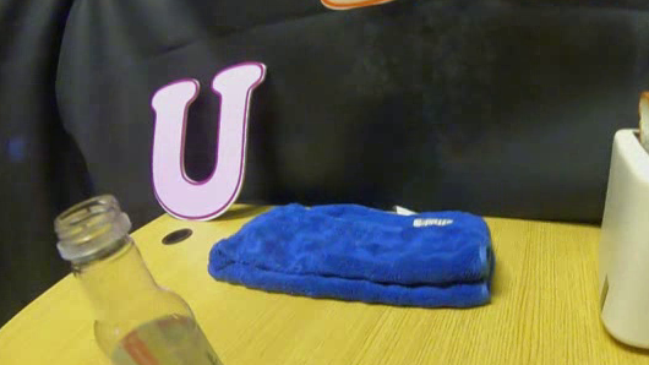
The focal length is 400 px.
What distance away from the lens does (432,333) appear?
30.8 centimetres

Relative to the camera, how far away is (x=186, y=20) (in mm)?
696

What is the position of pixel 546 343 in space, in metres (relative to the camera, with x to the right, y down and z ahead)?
(0.174, 0.148, 0.255)

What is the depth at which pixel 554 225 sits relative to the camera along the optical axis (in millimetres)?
462

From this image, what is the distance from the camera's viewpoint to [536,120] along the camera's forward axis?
44.6 cm

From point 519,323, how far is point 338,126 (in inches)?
16.92

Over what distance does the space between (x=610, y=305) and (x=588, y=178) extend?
0.256 metres

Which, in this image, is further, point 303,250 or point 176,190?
point 176,190

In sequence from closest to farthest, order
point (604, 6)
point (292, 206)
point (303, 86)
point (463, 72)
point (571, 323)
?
point (571, 323)
point (604, 6)
point (463, 72)
point (292, 206)
point (303, 86)

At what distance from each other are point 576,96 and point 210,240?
581 millimetres

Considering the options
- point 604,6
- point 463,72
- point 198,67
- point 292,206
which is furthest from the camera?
point 198,67

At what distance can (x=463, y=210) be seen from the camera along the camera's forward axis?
0.550m

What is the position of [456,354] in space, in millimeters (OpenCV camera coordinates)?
(99, 156, 273)

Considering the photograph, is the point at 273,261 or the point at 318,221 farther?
the point at 318,221

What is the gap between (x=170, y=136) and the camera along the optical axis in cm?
78.0

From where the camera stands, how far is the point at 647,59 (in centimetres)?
33.6

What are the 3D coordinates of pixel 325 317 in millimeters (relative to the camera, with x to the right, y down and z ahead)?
(-5, 147, 365)

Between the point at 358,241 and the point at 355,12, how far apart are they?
363mm

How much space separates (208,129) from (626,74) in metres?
0.707

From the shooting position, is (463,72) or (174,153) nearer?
(463,72)

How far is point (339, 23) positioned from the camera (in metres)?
0.546

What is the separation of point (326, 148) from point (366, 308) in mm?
344

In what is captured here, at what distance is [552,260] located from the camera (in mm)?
381
